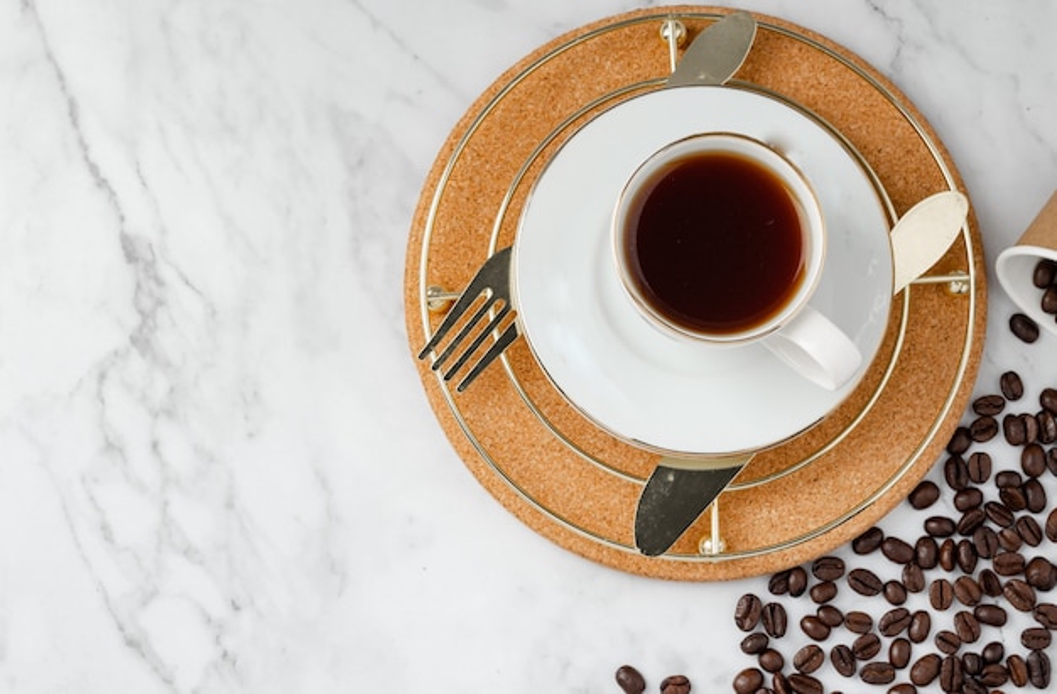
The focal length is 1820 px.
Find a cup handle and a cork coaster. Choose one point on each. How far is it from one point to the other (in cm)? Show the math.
Cup handle: pixel (816, 350), depth: about 62.0 cm
Cork coaster: pixel (613, 471), depth: about 71.6 cm
Gap across the image: about 8.0 cm
Depth gap = 71.6 - 62.0 = 9.6 cm
Total distance = sqrt(gap across the image^2 + depth gap^2) = sqrt(8.0^2 + 9.6^2) = 12.5 cm
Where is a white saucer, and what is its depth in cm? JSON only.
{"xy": [649, 357], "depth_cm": 66.9}
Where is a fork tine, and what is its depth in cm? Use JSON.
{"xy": [478, 341], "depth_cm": 71.0}
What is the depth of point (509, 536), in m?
0.758
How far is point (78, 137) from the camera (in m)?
0.777
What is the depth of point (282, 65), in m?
0.775
